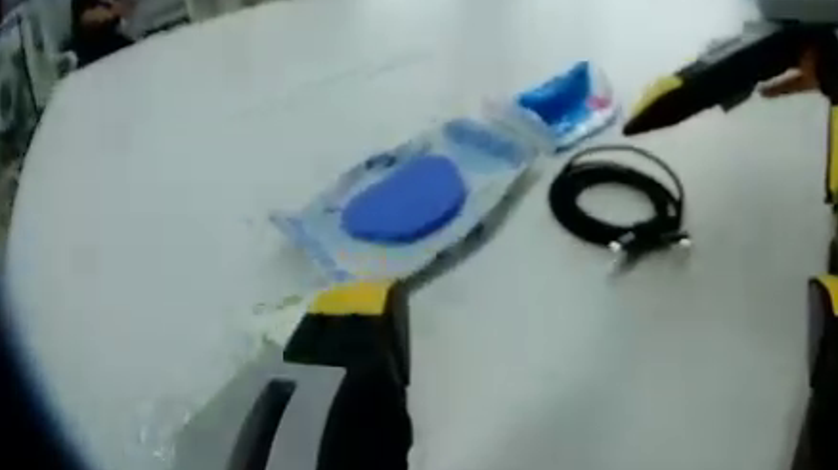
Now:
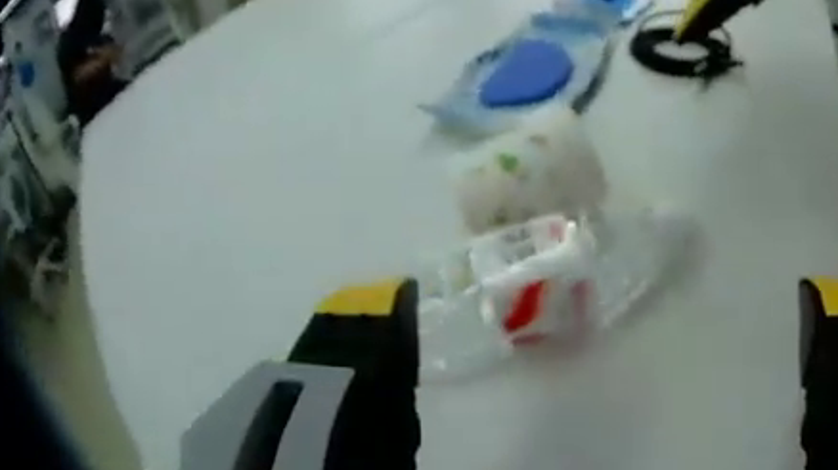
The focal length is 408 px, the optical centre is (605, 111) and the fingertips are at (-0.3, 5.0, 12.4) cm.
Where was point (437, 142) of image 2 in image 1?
[281, 263]
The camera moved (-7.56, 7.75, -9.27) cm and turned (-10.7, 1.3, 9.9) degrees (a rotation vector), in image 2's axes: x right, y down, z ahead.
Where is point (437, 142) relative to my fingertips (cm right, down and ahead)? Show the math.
In image 1: (281, 263)
Lens distortion: too large to triangulate
Depth ≈ 31.3 cm
Right of the camera ≈ -13.8 cm
Down from the camera ≈ 2.5 cm
Offset = (right, down, depth) − fingertips = (-13.8, 2.5, 31.3) − (-0.3, 5.0, 12.4) = (-13.5, -2.5, 18.9) cm
Between the fingers? no
